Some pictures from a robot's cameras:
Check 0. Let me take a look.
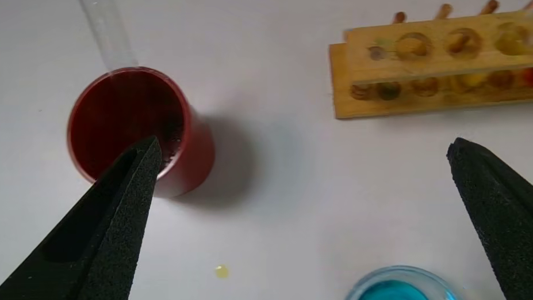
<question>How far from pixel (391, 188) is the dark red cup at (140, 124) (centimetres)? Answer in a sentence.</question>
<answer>That's roughly 21.2 cm.</answer>
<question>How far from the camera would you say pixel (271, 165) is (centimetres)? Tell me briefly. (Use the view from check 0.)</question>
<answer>31.5 cm, roughly.</answer>
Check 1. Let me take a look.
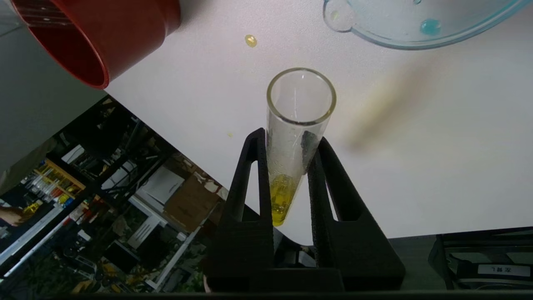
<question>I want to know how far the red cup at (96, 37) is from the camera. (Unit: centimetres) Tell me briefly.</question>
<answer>Estimated at 17.3 cm.</answer>
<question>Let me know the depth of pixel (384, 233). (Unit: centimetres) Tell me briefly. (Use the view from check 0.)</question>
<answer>29.2 cm, roughly.</answer>
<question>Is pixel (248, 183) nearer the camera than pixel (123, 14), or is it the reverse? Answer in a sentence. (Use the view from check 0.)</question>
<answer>It looks like pixel (248, 183) is nearer.</answer>
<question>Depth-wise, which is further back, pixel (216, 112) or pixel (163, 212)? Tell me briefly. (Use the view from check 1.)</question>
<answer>Probably pixel (163, 212).</answer>
